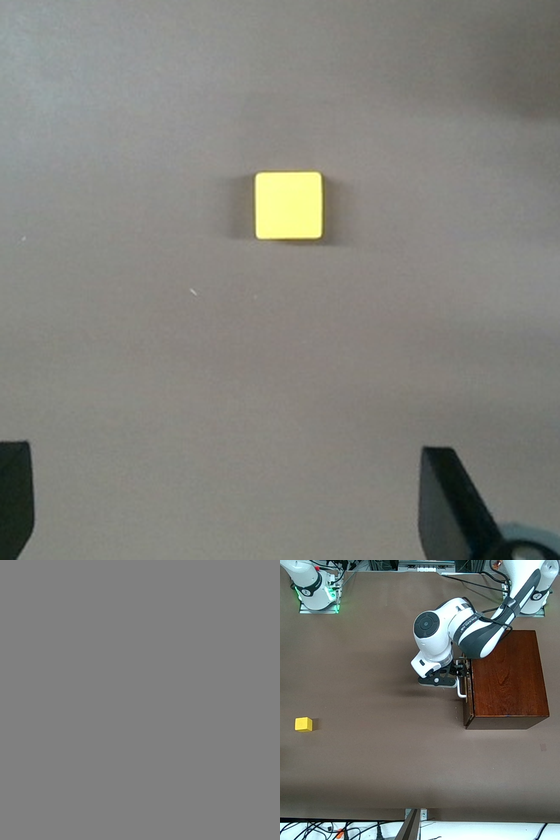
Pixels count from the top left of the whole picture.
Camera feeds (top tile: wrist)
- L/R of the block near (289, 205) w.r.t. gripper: Right
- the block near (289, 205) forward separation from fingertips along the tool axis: 340 millimeters
